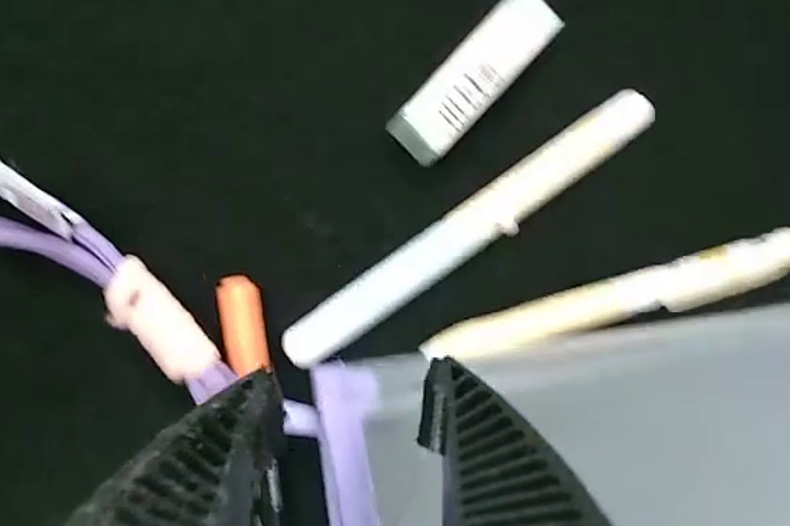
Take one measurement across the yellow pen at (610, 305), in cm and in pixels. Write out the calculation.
Actual size ≈ 1.4 cm
Endpoints: (603, 281), (615, 322)
Size in pixels = √((615 - 603)² + (322 - 281)²) = 43 px
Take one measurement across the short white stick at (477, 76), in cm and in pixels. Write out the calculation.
Actual size ≈ 2.0 cm
Endpoints: (452, 53), (498, 96)
Size in pixels = √((498 - 452)² + (96 - 53)²) = 63 px
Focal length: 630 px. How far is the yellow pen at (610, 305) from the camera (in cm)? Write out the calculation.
Depth = focal length · actual size / size in pixels = 630 · 1.4 / 43 = 20.5 cm
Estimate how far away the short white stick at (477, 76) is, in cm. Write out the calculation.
Depth = focal length · actual size / size in pixels = 630 · 2.0 / 63 = 20.0 cm
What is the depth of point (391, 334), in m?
0.205
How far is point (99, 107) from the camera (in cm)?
19.7
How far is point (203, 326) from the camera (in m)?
0.197
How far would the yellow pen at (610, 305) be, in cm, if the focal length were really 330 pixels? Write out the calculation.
Depth = focal length · actual size / size in pixels = 330 · 1.4 / 43 = 10.7 cm
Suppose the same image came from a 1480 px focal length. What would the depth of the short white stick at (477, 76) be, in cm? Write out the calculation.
Depth = focal length · actual size / size in pixels = 1480 · 2.0 / 63 = 47.0 cm
